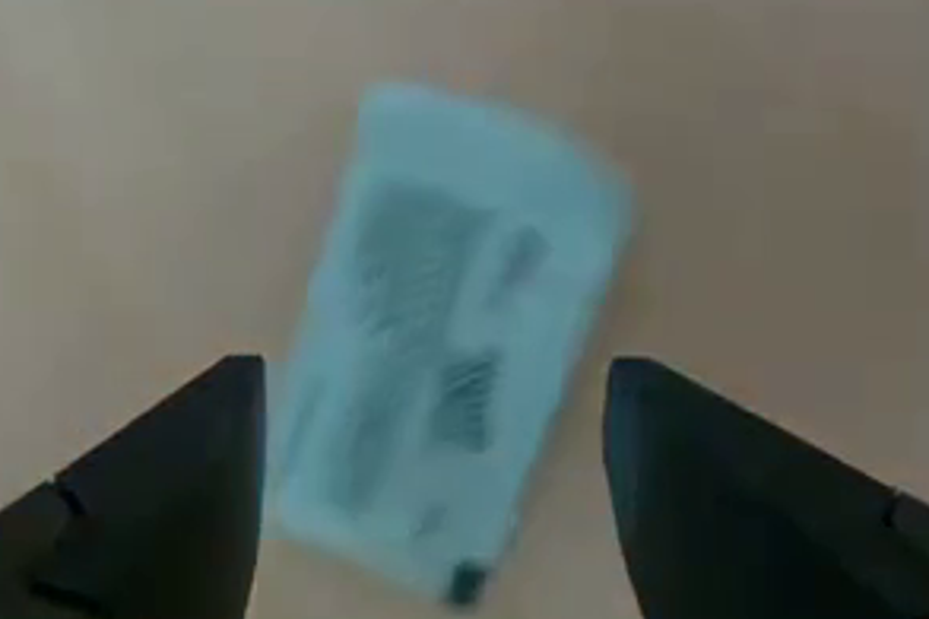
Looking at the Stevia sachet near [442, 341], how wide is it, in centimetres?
4 centimetres
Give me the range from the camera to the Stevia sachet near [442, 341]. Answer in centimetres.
13 centimetres
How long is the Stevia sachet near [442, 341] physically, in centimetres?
6 centimetres
